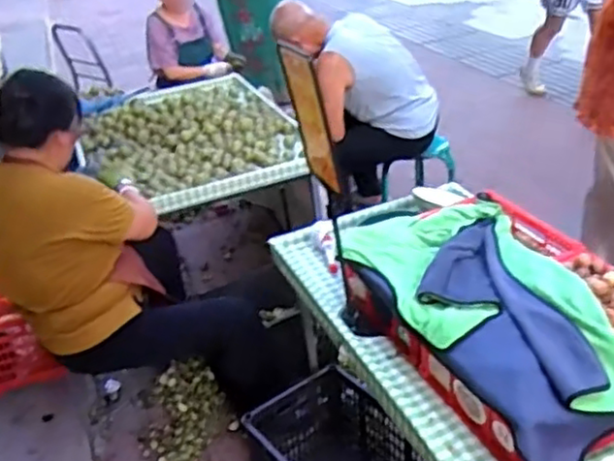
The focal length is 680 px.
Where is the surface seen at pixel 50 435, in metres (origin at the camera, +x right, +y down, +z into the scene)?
(-0.768, 0.618, 2.065)

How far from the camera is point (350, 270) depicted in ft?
5.266

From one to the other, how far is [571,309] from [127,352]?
125.9cm

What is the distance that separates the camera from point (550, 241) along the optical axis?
5.205 ft

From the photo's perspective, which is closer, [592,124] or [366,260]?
[366,260]

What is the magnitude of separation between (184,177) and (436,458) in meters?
1.375

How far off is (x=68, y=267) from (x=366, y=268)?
751 millimetres

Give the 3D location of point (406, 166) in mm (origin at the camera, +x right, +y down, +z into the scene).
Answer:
(429, -274, 2921)

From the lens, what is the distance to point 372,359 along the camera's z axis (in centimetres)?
143.7

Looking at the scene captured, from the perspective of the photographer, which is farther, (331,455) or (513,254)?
(331,455)

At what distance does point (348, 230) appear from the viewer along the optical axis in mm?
1807

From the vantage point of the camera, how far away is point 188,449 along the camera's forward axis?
2096 millimetres

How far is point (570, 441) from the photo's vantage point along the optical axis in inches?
42.93

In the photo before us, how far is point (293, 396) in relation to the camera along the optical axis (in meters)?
1.948

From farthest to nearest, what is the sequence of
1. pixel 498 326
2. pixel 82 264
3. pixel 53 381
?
1. pixel 53 381
2. pixel 82 264
3. pixel 498 326

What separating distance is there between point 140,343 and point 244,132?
37.61 inches

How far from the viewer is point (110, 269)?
5.907 feet

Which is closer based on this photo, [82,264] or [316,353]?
[82,264]

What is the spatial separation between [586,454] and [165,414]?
1.476 meters

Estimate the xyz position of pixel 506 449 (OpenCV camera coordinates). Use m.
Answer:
(0.349, 0.384, 1.175)

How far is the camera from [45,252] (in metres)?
1.703

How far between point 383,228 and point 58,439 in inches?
46.12

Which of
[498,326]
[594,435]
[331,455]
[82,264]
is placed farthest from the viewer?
[331,455]
